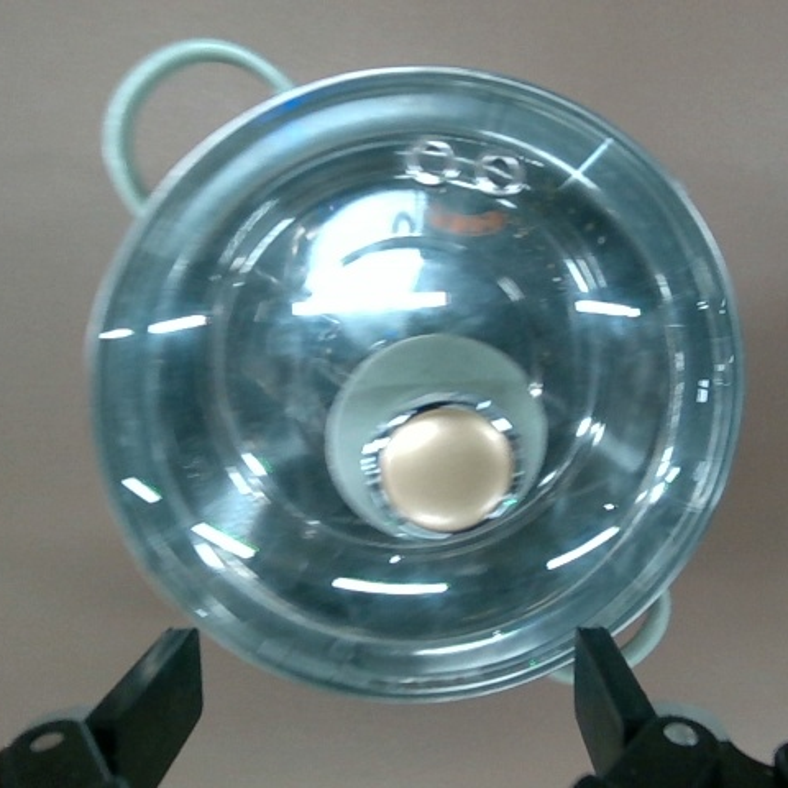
Is the tan knob at (447,463) positioned to the left of the end effector?
1. Yes 2. No
Answer: 2
Gripper should back off from the tan knob at (447,463). Down or up in the image?
1. down 2. up
Answer: 1
If the gripper has to avoid the lid at (417,353), which way should it move vertically in the image, up or down?
1. down 2. up
Answer: 1
Suppose the gripper extends 6cm forward. Do the fingertips end up short of the point level with the lid at (417,353)?
1. No 2. Yes
Answer: 1
